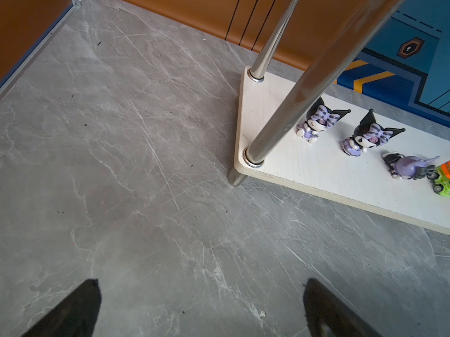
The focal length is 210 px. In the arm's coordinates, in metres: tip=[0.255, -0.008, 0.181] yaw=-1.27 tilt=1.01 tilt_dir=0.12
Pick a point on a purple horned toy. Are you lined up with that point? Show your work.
Purple horned toy: pixel (370, 136)
Going straight down, the gripper lands at: (162, 295)
Error right in the image ≈ 0.253 m
Error up in the image ≈ 0.176 m
Image right, in the arm's axes = (cos(yaw), sin(yaw)) = (cos(-1.27), sin(-1.27)) = (0.296, -0.955)
Image up, in the arm's axes = (-sin(yaw), cos(yaw)) = (0.955, 0.296)
Move = error right × image right + error up × image up = 0.253 × (0.296, -0.955) + 0.176 × (0.955, 0.296) = (0.243, -0.190) m
Target = tip + move = (0.255, -0.008) + (0.243, -0.190) = (0.498, -0.198) m
Length of the move = √(0.243² + (-0.190)²) = 0.308 m
Lined up (within 0.02 m)? 0.308 ≥ 0.02, so no
